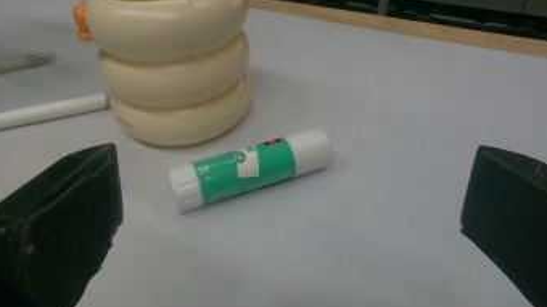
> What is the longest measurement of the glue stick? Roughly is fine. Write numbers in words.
Nine centimetres.
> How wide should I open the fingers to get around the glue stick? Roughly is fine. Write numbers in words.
Two centimetres.
